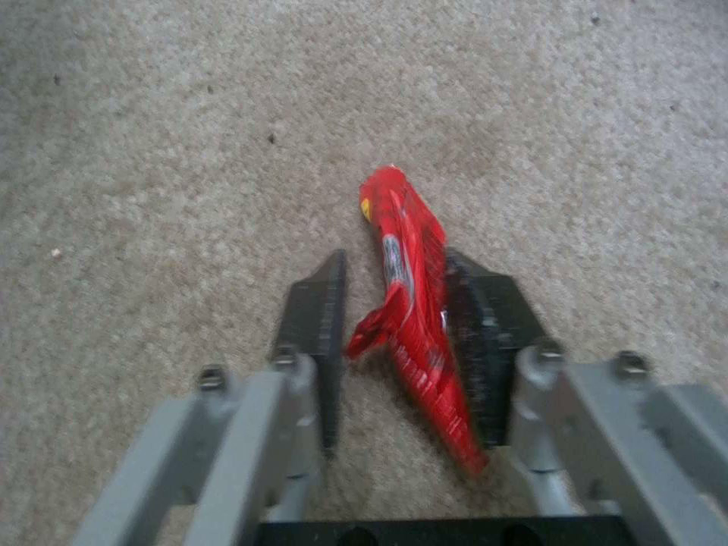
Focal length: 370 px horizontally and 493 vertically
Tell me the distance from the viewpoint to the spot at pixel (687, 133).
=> 0.154 metres
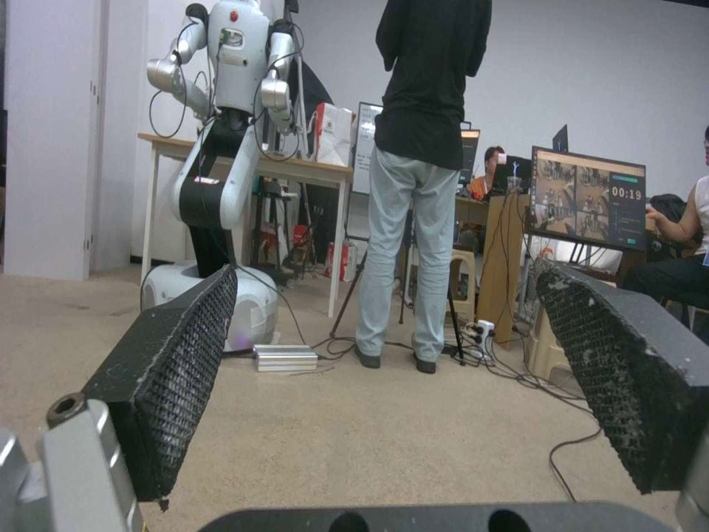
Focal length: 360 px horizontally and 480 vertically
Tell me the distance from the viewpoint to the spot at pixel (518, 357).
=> 1.822 metres
